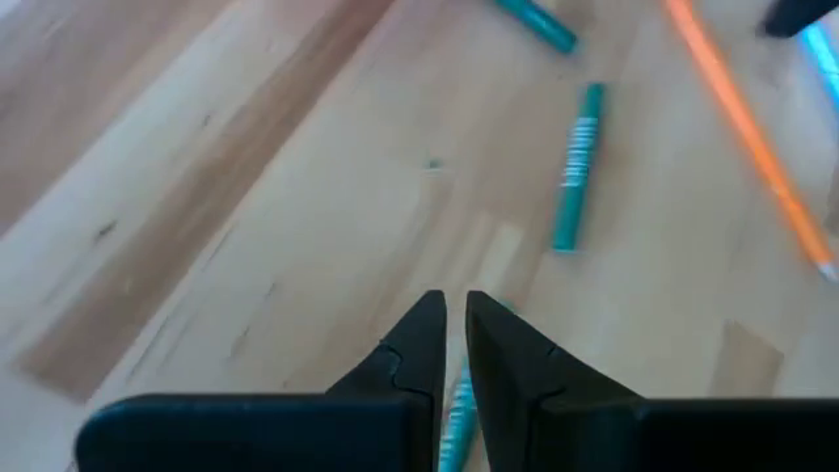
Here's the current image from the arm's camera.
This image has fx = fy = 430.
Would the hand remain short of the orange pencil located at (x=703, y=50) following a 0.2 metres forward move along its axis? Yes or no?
no
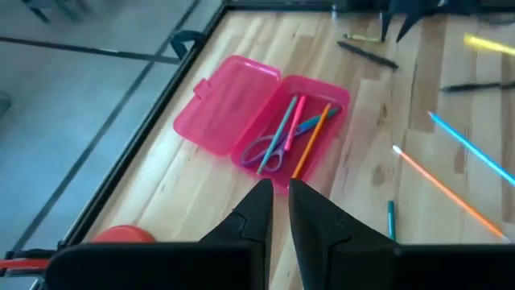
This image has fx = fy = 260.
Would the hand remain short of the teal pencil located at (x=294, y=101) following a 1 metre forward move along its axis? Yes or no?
no
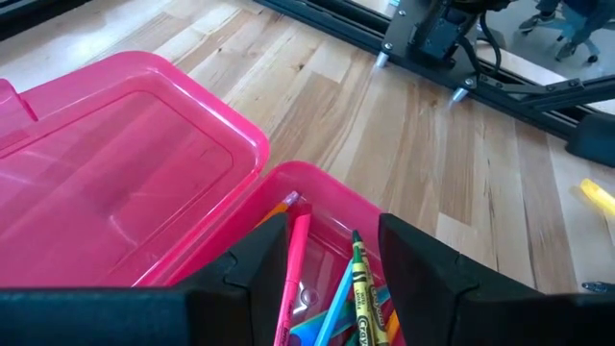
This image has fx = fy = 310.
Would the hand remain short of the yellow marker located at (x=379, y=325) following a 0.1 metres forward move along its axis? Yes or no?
no
